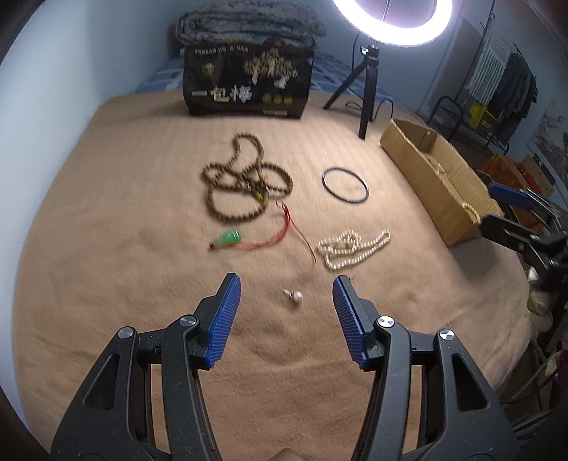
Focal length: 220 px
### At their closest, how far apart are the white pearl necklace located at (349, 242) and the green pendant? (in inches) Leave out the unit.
3.2

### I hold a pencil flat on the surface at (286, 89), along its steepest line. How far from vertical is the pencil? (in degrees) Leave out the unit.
17

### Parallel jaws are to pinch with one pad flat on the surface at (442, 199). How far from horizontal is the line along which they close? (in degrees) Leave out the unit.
12

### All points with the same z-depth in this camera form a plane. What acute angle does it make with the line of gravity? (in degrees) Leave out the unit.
55

